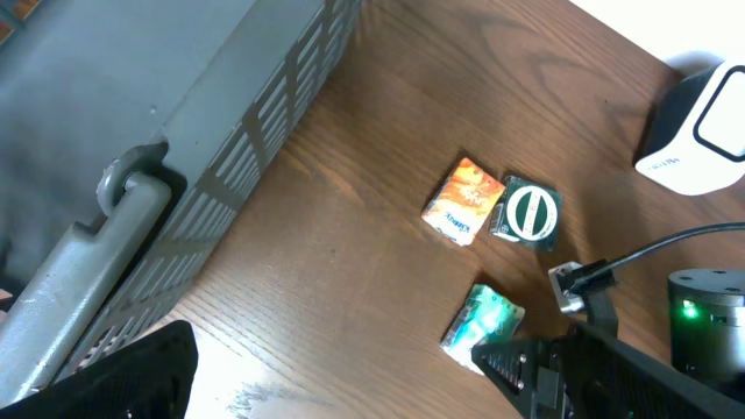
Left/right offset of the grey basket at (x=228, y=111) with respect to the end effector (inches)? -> left 2.7 inches
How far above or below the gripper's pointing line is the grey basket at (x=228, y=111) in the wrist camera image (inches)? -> up 1.4 inches
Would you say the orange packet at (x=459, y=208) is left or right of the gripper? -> right
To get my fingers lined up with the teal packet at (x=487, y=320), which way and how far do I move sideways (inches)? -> right 4.2 inches
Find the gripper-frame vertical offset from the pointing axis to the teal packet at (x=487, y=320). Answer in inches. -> down 7.1 inches
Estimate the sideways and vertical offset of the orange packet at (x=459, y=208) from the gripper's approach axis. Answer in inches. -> right 3.2 inches, down 3.5 inches
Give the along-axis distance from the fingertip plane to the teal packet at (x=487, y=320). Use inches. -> 8.1 inches
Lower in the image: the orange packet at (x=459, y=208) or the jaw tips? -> the jaw tips
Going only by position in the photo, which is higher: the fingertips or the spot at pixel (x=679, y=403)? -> the fingertips
